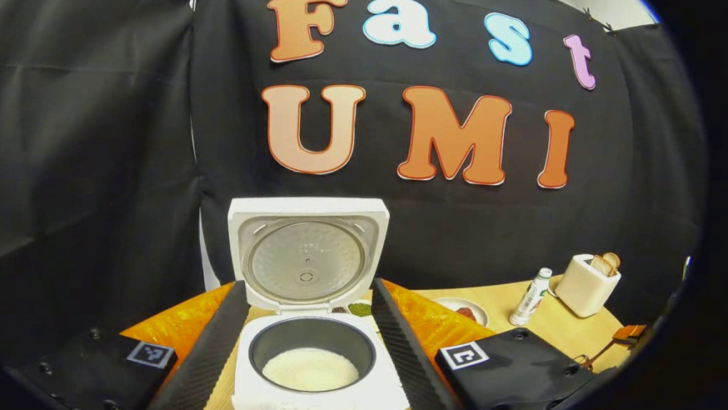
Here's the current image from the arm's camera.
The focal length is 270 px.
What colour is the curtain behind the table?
Black
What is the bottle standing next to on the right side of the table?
The bottle is next to a white toaster with bread in it.
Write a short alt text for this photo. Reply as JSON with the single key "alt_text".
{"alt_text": "A gripper's view of an open white rice cooker on a table, with large colourful letters on a dark backdrop."}
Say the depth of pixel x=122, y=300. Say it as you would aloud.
Forty-six centimetres
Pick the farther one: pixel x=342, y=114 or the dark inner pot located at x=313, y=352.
Pixel x=342, y=114
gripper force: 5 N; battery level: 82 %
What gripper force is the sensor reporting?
The gripper force reading is 5 N.
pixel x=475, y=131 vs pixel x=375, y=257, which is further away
Pixel x=475, y=131
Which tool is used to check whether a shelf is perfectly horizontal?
A spirit level
